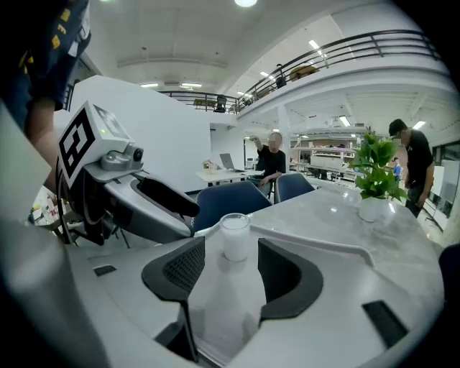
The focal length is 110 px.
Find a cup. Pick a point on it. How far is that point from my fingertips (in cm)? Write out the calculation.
Where the fingertips would meet: at (223, 235), depth ~ 10.7 cm
Cup: at (235, 233), depth ~ 17.4 cm
Ahead = object depth - fingertip depth = 17.4 - 10.7 = 6.7 cm
Right of the fingertips ~ 1.6 cm
Down from the fingertips ~ 3.0 cm
Total distance = sqrt(ahead**2 + right**2 + down**2) = sqrt(6.7**2 + 1.6**2 + 3.0**2) = 7.5 cm
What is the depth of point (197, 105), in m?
3.88
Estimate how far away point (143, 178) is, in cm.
14.5
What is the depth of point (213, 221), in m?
0.42
